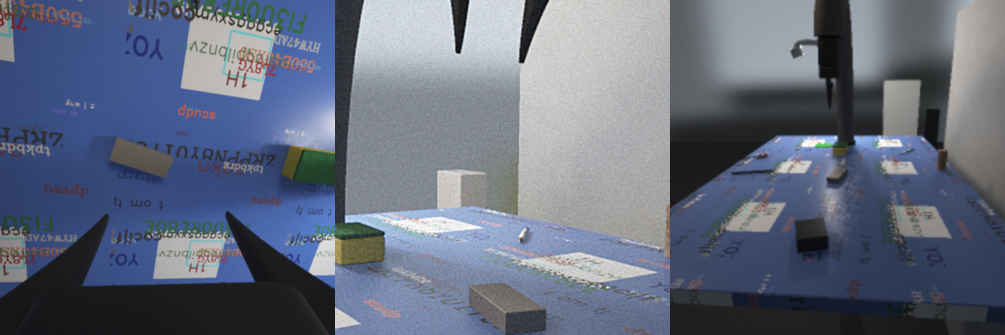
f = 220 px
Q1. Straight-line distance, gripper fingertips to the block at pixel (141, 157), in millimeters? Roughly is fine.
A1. 211 millimetres

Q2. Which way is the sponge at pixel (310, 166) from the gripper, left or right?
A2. Right

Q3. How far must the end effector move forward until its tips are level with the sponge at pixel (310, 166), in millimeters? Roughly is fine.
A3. 233 millimetres

